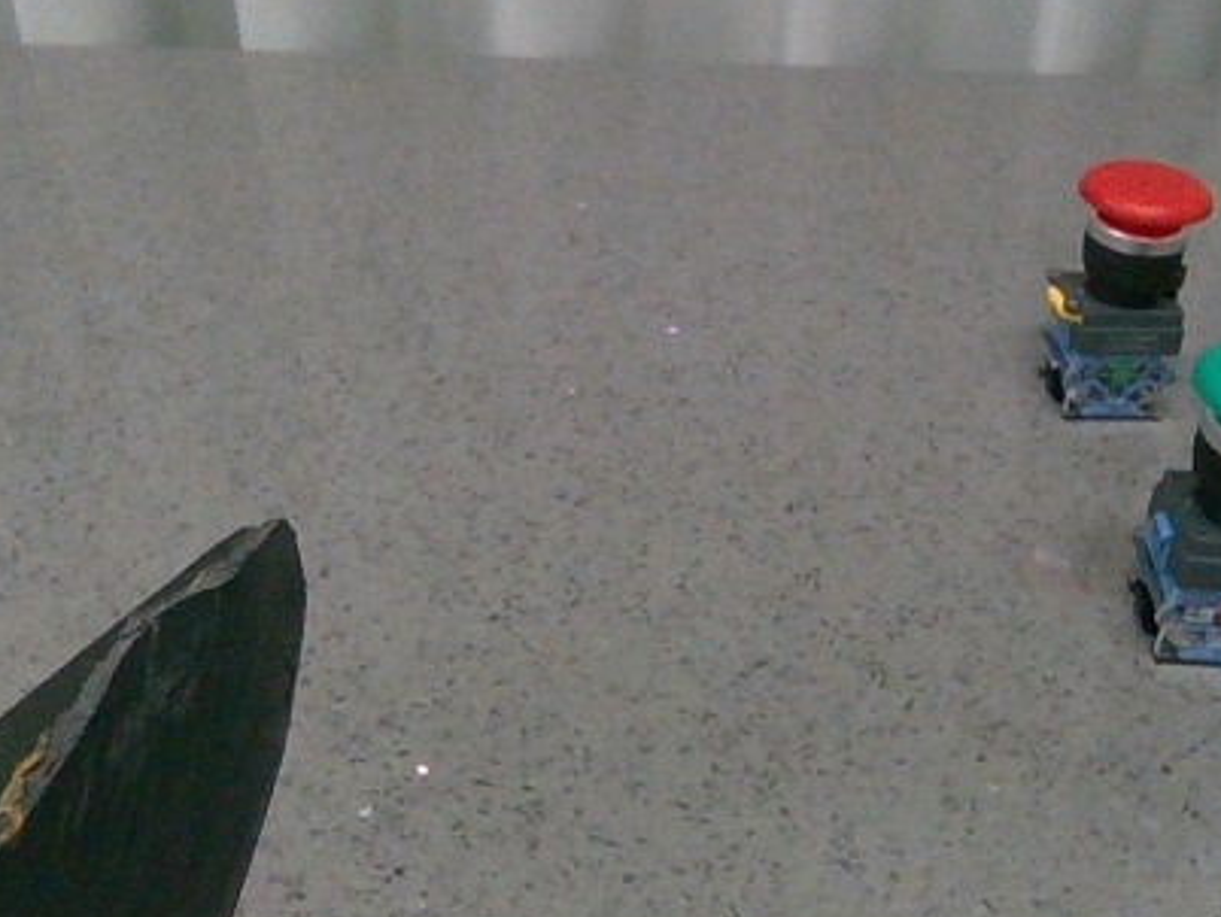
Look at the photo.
Edge to edge, how wide is the red button at (1140, 198)? Report lengths in centimetres.
Answer:
3.6 centimeters
What's the camera depth reading for the red button at (1140, 198)? Report lengths in centimetres.
Answer:
34.9 centimeters
